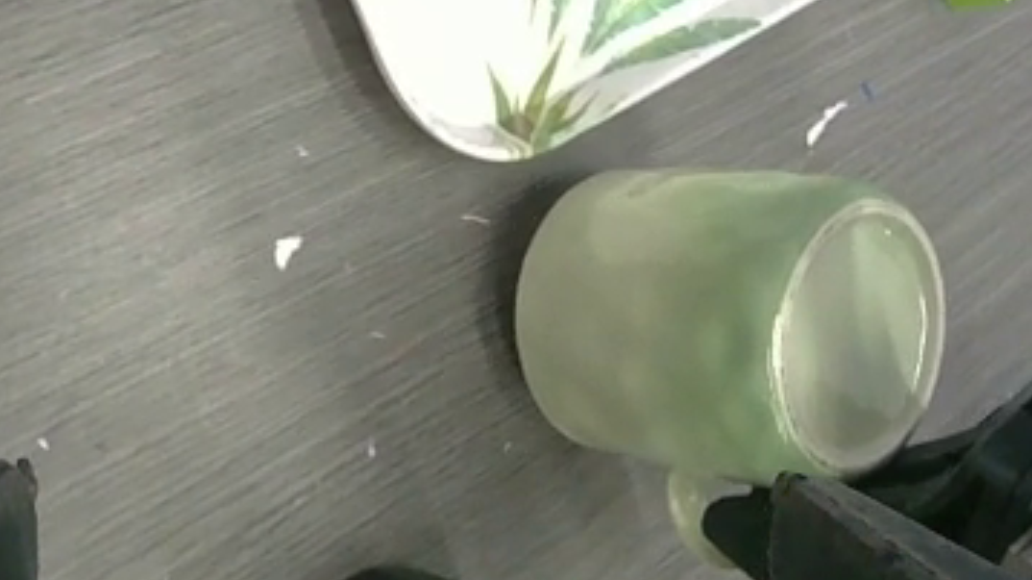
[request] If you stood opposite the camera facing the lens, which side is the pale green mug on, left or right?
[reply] Left
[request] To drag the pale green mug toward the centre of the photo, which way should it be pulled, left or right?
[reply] Left
